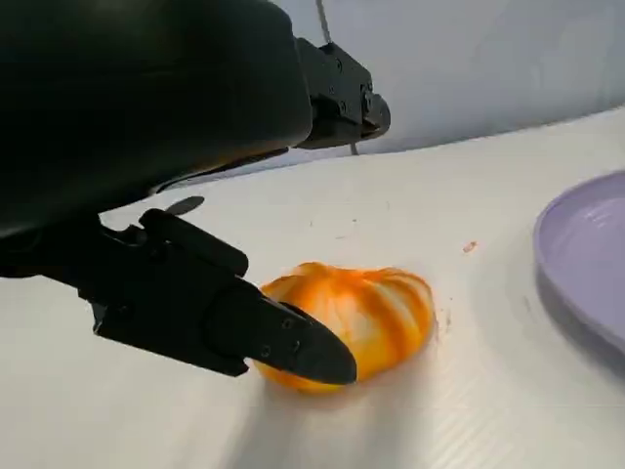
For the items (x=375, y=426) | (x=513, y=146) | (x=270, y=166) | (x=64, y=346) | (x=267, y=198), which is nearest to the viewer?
(x=375, y=426)

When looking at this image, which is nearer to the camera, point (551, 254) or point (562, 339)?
point (562, 339)

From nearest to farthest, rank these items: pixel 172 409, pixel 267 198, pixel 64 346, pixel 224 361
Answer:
pixel 224 361
pixel 172 409
pixel 64 346
pixel 267 198

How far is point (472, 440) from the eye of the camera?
16.9cm

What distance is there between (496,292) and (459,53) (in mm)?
307

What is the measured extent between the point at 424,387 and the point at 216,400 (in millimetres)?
121

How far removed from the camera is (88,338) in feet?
1.065

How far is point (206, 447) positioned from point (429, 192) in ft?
0.941

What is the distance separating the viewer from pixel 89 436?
0.230 metres

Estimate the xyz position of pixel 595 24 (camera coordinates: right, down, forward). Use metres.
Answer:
(0.285, -0.218, 0.390)

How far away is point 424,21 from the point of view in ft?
1.359

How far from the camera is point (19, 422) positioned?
0.257 metres

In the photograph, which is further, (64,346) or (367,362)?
(64,346)

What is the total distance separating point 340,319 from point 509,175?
25.4 centimetres

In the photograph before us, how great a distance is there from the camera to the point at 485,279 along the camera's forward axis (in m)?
0.253

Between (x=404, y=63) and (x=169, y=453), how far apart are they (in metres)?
0.436

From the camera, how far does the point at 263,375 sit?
233 mm

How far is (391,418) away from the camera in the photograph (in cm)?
18.8

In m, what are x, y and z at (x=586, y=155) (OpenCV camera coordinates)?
(0.246, -0.074, 0.349)

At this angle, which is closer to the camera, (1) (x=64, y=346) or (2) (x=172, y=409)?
(2) (x=172, y=409)

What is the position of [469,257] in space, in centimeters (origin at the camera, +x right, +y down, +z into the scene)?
(10.9, 1.6, 27.7)

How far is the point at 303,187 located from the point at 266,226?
8.9 centimetres

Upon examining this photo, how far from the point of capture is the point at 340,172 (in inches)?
19.11
